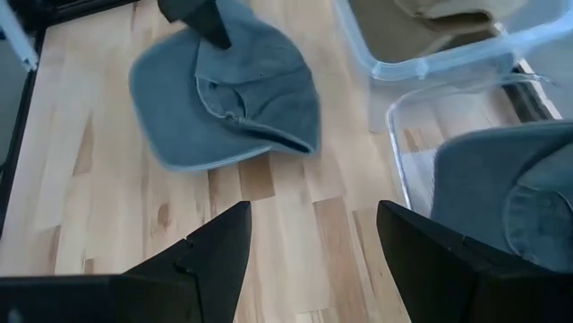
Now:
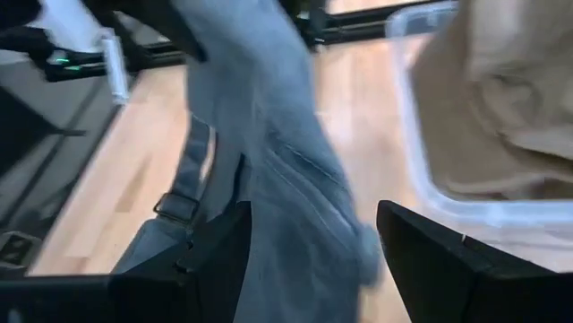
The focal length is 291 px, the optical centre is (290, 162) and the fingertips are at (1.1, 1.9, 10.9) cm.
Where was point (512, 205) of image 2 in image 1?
[432, 57]
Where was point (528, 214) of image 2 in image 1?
[444, 61]
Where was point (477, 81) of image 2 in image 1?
out of view
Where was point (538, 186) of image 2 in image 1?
[449, 45]
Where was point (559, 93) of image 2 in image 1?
out of view
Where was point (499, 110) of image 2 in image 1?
out of view
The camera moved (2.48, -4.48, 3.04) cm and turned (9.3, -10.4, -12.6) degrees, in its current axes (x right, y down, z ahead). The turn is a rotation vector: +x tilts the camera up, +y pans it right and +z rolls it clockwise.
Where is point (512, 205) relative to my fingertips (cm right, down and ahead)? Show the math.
Match in image 1: (432, 57)
Lens distortion: small
Corrected for the turn = (432, 57) rotated by (-9.3, 10.4, 12.6) degrees = (514, 140)
Shift in y = 140 - 205 = -65 px
Pixels from centre = 140 - 162 = -22 px
Depth = (focal length × move down - pixels from centre × move ahead) / shift = (291 × (-4.48) - (-22) × 3.04) / (-65) = (-1303.68 - (-66.88)) / (-65) = -1236.8 / (-65) = 19.0 cm
Right of the camera ≈ 14.7 cm
Down from the camera ≈ 2.9 cm
Offset = (right, down, depth) - fingertips = (14.7, 2.9, 19.0) - (1.1, 1.9, 10.9) = (13.6, 1.0, 8.1) cm
If I closed now, would that point be between the fingertips? no
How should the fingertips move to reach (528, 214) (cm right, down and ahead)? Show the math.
Match in image 1: (444, 61)
Lens distortion: small
Corrected for the turn = (444, 61) rotated by (-9.3, 10.4, 12.6) degrees = (528, 147)
Shift in y = 147 - 214 = -67 px
Pixels from centre = 147 - 162 = -15 px
Depth = (focal length × move down - pixels from centre × move ahead) / shift = (291 × (-4.48) - (-15) × 3.04) / (-67) = (-1303.68 - (-45.6)) / (-67) = -1258.08 / (-67) = 18.8 cm
Right of the camera ≈ 15.6 cm
Down from the camera ≈ 3.4 cm
Offset = (right, down, depth) - fingertips = (15.6, 3.4, 18.8) - (1.1, 1.9, 10.9) = (14.5, 1.5, 7.9) cm
If I closed now, would that point be between the fingertips? no
